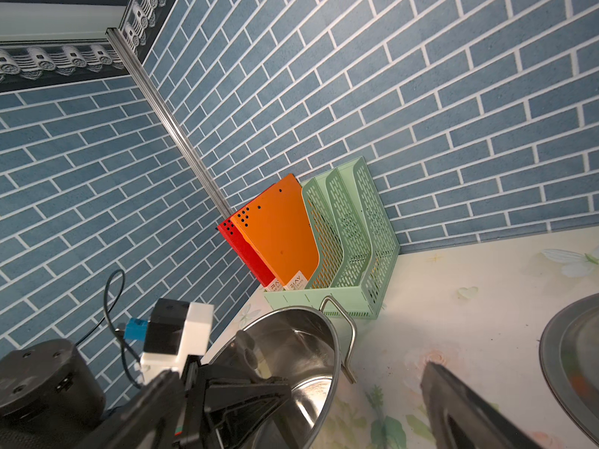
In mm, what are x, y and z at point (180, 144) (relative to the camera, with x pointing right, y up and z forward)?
(-445, 276, 941)

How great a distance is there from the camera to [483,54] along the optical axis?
463mm

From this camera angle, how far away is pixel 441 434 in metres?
0.081

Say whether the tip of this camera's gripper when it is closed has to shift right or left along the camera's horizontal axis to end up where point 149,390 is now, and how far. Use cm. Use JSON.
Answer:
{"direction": "left", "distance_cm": 5.1}

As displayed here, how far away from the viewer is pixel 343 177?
685 millimetres

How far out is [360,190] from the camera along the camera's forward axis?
628 mm

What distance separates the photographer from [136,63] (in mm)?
866

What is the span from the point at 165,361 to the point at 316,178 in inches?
22.58

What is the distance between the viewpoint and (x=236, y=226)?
2.340 ft

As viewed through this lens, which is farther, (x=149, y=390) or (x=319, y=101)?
(x=319, y=101)

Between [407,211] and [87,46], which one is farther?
[87,46]

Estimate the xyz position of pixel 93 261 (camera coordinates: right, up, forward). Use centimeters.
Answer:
(-57.3, -9.8, 68.7)

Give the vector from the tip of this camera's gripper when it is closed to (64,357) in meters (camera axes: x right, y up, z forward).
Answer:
(-0.182, -0.043, 0.095)

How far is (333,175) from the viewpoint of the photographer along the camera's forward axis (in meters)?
0.669

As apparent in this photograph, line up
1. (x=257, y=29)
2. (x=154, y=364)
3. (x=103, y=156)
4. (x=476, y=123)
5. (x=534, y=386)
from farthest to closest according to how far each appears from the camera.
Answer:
(x=103, y=156)
(x=257, y=29)
(x=476, y=123)
(x=534, y=386)
(x=154, y=364)

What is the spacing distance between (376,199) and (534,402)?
461mm

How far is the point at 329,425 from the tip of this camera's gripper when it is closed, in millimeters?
237

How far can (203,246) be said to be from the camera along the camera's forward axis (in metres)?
0.940

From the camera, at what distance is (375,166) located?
2.192ft

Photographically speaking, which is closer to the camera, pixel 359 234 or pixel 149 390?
pixel 149 390

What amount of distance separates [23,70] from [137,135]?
0.904 feet

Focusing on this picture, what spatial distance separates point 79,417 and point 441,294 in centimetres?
58.5

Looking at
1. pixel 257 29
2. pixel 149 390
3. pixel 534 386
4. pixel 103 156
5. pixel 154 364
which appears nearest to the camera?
pixel 149 390

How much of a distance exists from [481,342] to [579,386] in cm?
11.4

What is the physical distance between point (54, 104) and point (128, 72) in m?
0.258

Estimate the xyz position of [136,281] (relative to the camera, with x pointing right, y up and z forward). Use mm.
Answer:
(-498, -165, 753)

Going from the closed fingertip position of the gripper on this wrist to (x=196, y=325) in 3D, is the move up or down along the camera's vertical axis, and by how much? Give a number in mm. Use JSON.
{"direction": "down", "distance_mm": 26}
